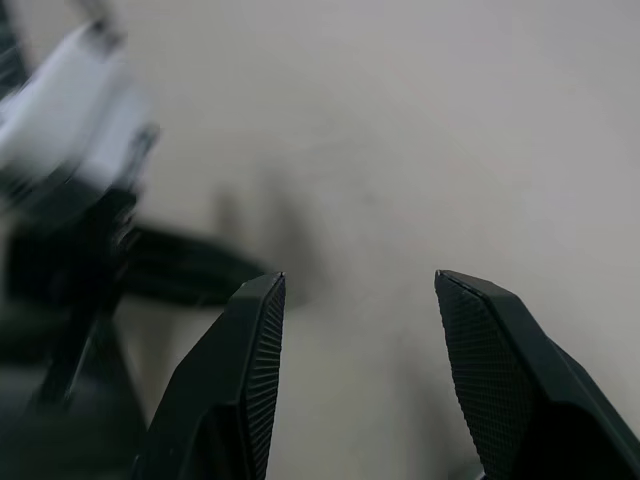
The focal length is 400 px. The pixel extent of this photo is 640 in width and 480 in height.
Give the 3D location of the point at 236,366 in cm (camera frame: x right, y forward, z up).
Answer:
(-1.3, 6.3, -2.0)

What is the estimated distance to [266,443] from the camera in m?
0.070

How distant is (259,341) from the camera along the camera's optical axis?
0.224ft

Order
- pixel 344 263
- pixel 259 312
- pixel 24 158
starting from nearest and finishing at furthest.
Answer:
pixel 259 312 < pixel 24 158 < pixel 344 263

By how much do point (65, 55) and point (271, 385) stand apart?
11.3 centimetres

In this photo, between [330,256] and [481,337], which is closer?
[481,337]

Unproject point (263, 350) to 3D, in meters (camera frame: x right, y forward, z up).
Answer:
(-0.010, 0.070, -0.020)

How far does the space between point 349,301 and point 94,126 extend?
0.465ft

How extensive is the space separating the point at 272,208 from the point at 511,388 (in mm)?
198

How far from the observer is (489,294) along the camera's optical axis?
0.076m

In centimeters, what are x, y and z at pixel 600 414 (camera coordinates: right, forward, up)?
(4.2, 5.7, -2.6)

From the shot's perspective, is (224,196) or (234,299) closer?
(234,299)

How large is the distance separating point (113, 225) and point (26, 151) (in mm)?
58

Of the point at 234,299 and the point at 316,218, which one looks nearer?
the point at 234,299

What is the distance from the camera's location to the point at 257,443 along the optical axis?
0.065 meters

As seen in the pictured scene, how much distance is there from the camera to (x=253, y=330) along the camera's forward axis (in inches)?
2.75

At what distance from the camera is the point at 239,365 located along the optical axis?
6.3 centimetres

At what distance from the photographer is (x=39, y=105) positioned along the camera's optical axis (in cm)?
10.7

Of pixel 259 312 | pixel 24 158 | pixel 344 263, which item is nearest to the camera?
pixel 259 312

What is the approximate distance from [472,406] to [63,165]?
0.125m

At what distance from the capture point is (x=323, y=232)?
24.0cm

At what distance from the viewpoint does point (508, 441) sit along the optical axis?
65 mm
